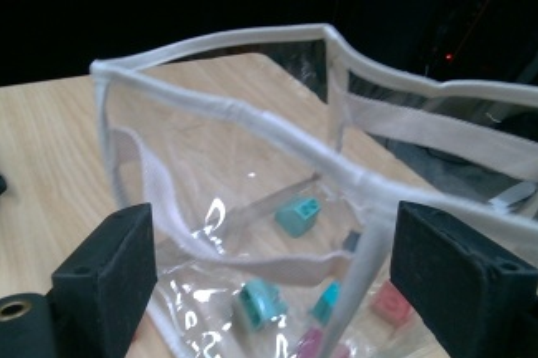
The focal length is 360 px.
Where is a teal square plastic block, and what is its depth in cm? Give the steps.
Location: (295, 214)
Opposite edges: (285, 228), (314, 199)
Size in the image = √((314 - 285)² + (228 - 199)²) = 41 px
Actual size ≈ 4.1 cm
Depth = focal length × actual size / size in the image = 360 × 4.1 / 41 = 36.0 cm
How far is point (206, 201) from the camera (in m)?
0.373
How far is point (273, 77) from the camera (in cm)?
59.2
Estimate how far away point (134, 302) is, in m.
0.083
